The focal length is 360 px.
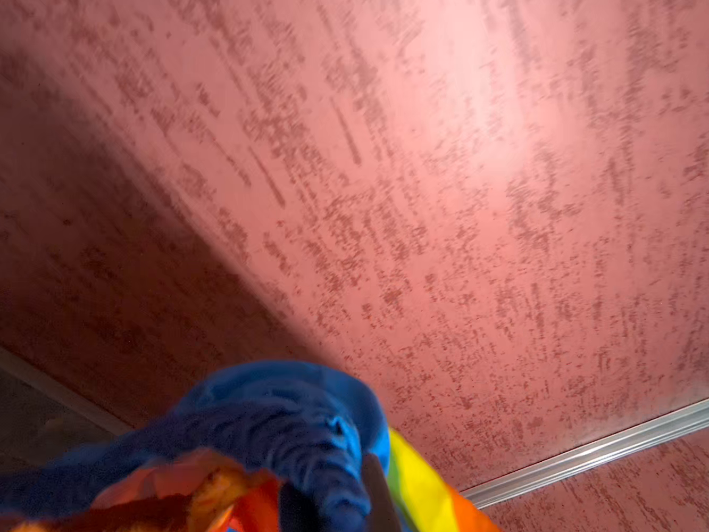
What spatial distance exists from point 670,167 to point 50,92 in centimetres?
61.1

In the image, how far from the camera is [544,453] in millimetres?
787

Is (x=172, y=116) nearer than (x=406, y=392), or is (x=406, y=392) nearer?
(x=172, y=116)

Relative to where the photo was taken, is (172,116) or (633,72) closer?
(172,116)

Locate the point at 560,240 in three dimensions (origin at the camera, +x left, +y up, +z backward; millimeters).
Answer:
(-250, 29, -440)

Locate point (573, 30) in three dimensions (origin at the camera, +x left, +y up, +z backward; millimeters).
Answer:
(-190, 191, -317)

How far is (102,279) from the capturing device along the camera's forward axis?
0.399 m

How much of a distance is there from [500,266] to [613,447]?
614 mm

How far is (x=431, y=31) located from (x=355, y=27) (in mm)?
65

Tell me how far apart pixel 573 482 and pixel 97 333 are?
3.114 ft

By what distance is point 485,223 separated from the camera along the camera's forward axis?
413mm

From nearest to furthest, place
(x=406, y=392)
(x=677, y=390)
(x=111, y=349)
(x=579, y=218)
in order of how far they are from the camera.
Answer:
(x=579, y=218) < (x=111, y=349) < (x=406, y=392) < (x=677, y=390)

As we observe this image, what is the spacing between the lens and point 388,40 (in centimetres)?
30.5

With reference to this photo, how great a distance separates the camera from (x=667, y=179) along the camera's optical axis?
0.408 m

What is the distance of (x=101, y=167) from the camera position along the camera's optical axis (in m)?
0.333

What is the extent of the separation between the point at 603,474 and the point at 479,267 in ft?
2.146

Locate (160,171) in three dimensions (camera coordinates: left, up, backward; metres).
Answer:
(0.186, 0.084, -0.342)

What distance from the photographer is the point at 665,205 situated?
1.402 ft

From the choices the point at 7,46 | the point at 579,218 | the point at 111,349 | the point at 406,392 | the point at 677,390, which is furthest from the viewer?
the point at 677,390

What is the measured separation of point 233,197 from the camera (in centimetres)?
36.3

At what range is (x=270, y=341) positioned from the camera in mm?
481

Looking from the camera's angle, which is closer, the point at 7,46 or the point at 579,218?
the point at 7,46

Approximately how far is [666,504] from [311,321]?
788 millimetres
